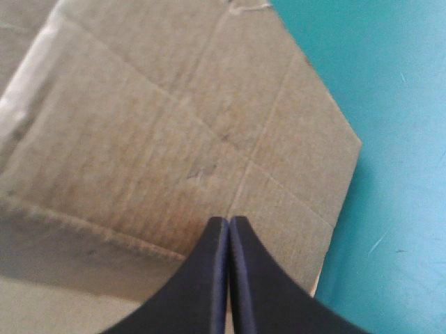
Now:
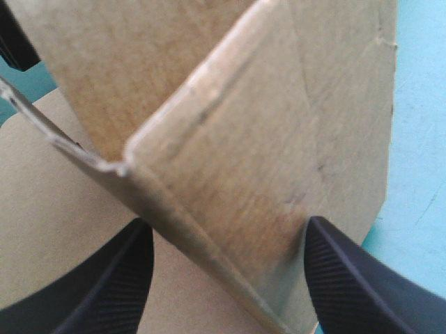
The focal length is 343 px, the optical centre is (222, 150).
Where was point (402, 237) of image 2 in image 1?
[430, 181]
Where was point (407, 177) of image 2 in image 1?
[431, 115]
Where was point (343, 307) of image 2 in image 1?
on the gripper
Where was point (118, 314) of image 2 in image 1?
on the gripper
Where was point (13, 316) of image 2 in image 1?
on the gripper
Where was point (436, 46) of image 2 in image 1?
out of view
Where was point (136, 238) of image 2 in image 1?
on the gripper
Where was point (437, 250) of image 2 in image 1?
out of view
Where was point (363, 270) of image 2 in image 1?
on the gripper
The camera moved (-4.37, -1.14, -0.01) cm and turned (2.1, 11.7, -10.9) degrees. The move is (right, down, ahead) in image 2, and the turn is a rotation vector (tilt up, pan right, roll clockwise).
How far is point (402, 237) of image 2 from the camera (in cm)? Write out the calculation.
Same point in image 1: (430, 181)
Lens distortion: small
With the camera's turn undone = (430, 181) rotated by (-2.1, -11.7, 10.9) degrees = (335, 220)
Shift in x = 335 − 402 = -67 px
Pixels from centre = 335 − 222 = 113 px
Depth = (focal length × move right − pixels from centre × move ahead) ÷ shift = (343 × (-4.37) − 113 × (-0.01)) ÷ (-67) = (-1498.91 − (-1.13)) ÷ (-67) = -1497.78 ÷ (-67) = 22.4 cm
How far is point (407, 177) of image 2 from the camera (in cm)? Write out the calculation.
Same point in image 1: (431, 115)
Lens distortion: small
With the camera's turn undone = (431, 115) rotated by (-2.1, -11.7, 10.9) degrees = (346, 160)
Shift in x = 346 − 407 = -61 px
Pixels from centre = 346 − 222 = 124 px
Depth = (focal length × move right − pixels from centre × move ahead) ÷ shift = (343 × (-4.37) − 124 × (-0.01)) ÷ (-61) = (-1498.91 − (-1.24)) ÷ (-61) = -1497.67 ÷ (-61) = 24.6 cm
